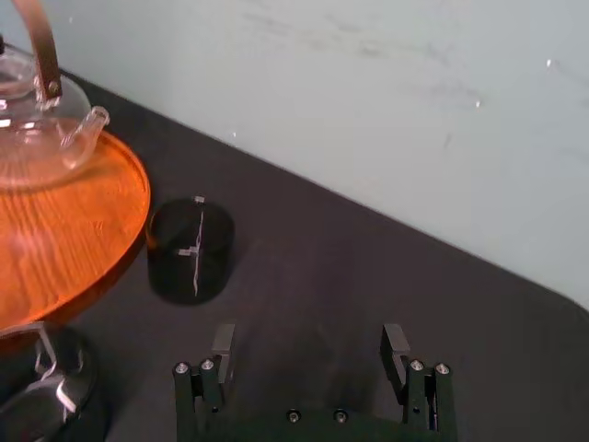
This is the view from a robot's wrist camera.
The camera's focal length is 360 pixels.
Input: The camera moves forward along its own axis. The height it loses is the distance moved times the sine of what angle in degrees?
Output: approx. 37 degrees
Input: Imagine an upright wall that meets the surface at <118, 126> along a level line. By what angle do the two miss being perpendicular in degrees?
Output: approx. 0 degrees
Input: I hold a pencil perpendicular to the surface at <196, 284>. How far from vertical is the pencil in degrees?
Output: approx. 88 degrees
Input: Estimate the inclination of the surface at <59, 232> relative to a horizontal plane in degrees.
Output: approx. 1 degree
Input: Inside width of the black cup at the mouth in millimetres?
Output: approx. 61 mm
